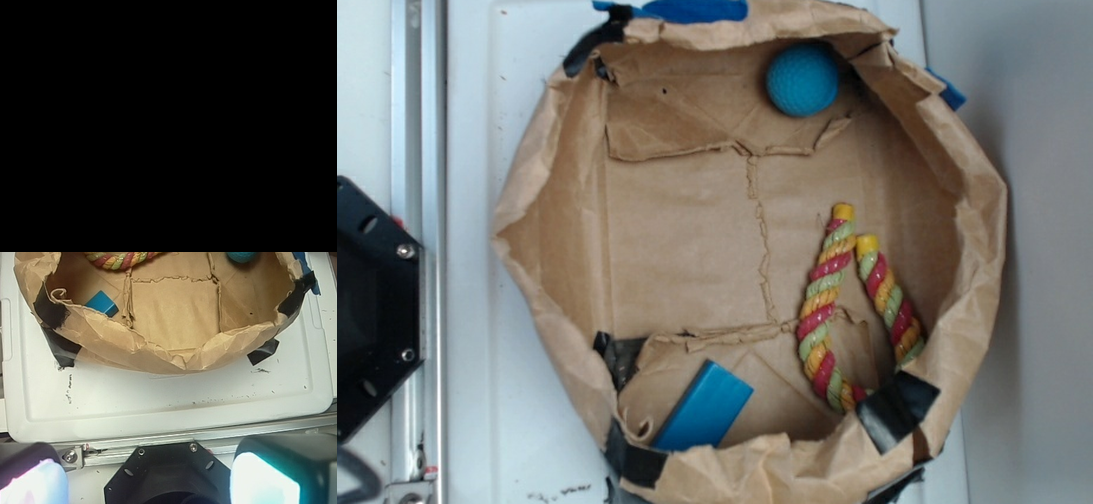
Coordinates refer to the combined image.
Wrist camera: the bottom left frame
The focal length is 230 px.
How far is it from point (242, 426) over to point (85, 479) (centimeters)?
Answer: approx. 20 centimeters
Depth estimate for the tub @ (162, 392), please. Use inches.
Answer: approx. 11 inches
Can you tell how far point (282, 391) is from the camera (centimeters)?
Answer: approx. 30 centimeters
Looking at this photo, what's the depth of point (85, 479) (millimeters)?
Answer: approx. 271 millimeters
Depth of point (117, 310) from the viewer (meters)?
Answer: approx. 0.28 meters
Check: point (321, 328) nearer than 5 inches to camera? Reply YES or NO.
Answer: NO
